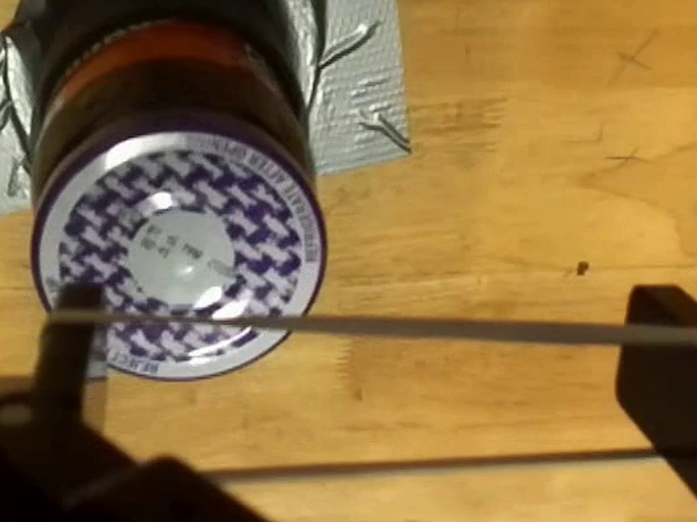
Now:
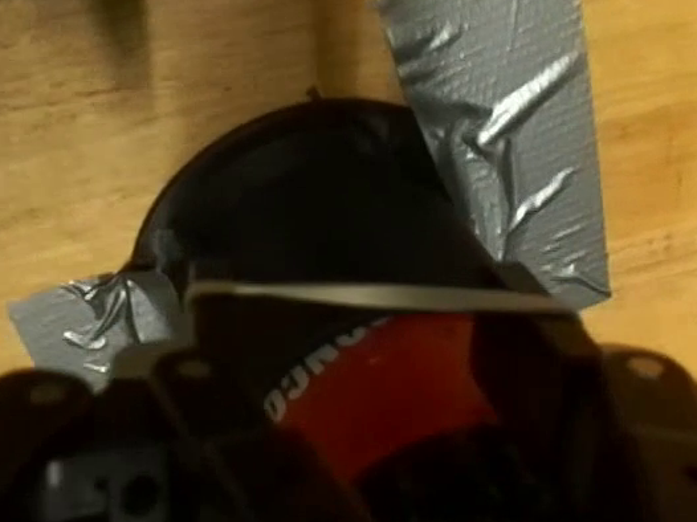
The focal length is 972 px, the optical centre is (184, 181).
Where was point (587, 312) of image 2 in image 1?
[391, 164]
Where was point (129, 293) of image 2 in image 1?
[7, 52]
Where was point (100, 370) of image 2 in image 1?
out of view
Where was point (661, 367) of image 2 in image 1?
on the gripper
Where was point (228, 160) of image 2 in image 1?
out of view
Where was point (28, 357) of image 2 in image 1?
out of view
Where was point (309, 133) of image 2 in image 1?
out of view
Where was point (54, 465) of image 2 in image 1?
on the gripper
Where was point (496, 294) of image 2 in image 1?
on the gripper
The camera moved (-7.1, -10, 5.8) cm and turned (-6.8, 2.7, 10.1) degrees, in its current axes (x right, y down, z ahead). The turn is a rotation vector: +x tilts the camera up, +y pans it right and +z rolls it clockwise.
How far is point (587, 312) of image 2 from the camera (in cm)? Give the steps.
Match in image 1: (391, 164)
Lens distortion: small
With the camera's turn undone = (391, 164) rotated by (6.8, -2.7, -10.1) degrees = (329, 17)
Parallax in y = 17 - 312 = -295 px
Pixels from centre = 17 - 181 = -164 px
Depth = (focal length × move down - pixels from centre × move ahead) / parallax = (972 × (-10) - (-164) × 5.8) / (-295) = (-9720 - (-951.2)) / (-295) = -8768.8 / (-295) = 29.7 cm
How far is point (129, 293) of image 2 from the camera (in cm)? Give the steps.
Match in image 1: (7, 52)
Lens distortion: small
With the camera's turn undone = (7, 52) rotated by (6.8, -2.7, -10.1) degrees = (-76, -31)
Parallax in y = -31 - 293 = -324 px
Pixels from centre = -31 - 181 = -212 px
Depth = (focal length × move down - pixels from centre × move ahead) / parallax = (972 × (-10) - (-212) × 5.8) / (-324) = (-9720 - (-1229.6)) / (-324) = -8490.4 / (-324) = 26.2 cm
